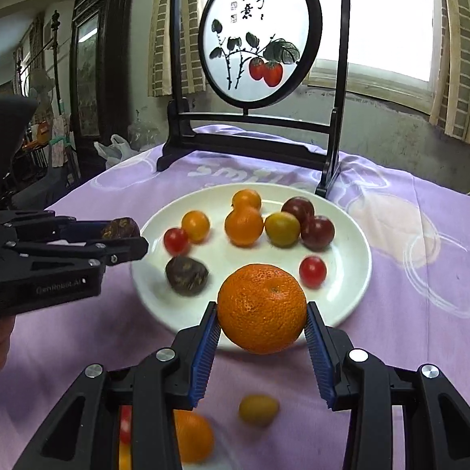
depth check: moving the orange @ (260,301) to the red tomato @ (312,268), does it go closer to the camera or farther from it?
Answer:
farther
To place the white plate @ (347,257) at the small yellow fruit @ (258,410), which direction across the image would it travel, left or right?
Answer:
left
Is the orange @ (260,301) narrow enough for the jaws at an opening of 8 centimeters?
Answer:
yes
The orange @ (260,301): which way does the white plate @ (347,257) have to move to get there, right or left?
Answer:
left
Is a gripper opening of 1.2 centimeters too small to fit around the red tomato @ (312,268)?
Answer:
yes
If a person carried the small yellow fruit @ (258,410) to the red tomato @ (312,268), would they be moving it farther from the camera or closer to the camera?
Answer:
farther
